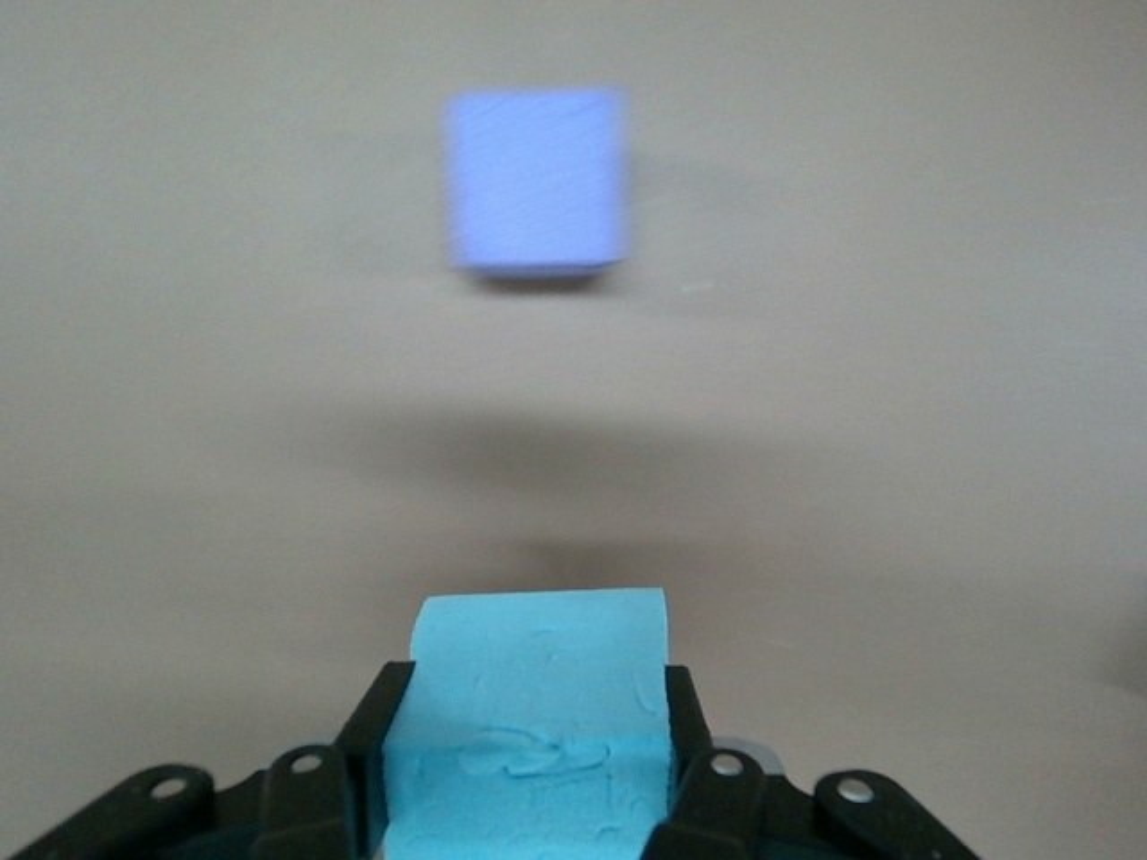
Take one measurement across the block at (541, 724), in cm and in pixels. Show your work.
Real span: about 5.2 cm
Edges: (393, 724), (667, 724)
Span in pixels = 667 - 393 = 274 px
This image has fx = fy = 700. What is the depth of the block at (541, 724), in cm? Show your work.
Distance from the camera = focal length * real span / span in pixels = 700 * 5.2 / 274 = 13.3 cm
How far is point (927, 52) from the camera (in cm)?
29.3
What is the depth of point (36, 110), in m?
0.282
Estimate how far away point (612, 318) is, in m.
0.307
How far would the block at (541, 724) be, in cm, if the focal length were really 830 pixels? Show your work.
Distance from the camera = focal length * real span / span in pixels = 830 * 5.2 / 274 = 15.8 cm
